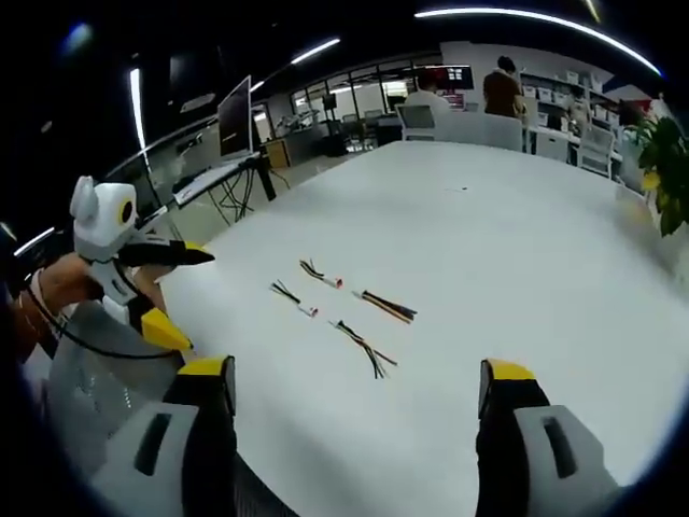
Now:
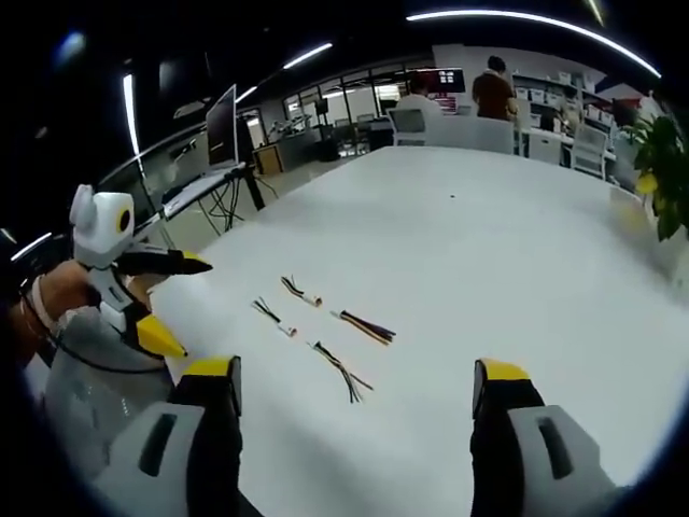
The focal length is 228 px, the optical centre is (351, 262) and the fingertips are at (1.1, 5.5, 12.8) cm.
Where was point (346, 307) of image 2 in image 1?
[367, 287]
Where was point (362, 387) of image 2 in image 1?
[386, 363]
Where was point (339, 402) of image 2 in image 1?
[362, 379]
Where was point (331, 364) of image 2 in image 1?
[353, 342]
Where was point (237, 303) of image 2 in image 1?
[253, 287]
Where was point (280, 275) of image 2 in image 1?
[298, 259]
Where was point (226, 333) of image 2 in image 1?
[241, 318]
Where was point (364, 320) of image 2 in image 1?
[385, 300]
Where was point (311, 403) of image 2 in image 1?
[334, 381]
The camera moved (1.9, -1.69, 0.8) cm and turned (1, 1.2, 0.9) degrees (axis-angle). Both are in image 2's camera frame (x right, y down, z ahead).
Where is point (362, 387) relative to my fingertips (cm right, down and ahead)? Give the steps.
Same point in image 1: (386, 363)
Lens distortion: too large to triangulate
Depth by eye ≈ 18.6 cm
Right of the camera ≈ 1.0 cm
Down from the camera ≈ 11.4 cm
Offset = (right, down, depth) - fingertips = (1.0, 11.4, 18.6) - (1.1, 5.5, 12.8) = (-0.1, 5.9, 5.8) cm
Between the fingers? no
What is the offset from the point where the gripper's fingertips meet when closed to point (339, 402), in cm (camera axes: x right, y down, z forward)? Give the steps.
Same point in image 1: (362, 379)
Lens distortion: too large to triangulate
Depth by eye ≈ 17.7 cm
Right of the camera ≈ -1.1 cm
Down from the camera ≈ 12.6 cm
Offset = (right, down, depth) - fingertips = (-1.1, 12.6, 17.7) - (1.1, 5.5, 12.8) = (-2.2, 7.1, 4.9) cm
Between the fingers? no
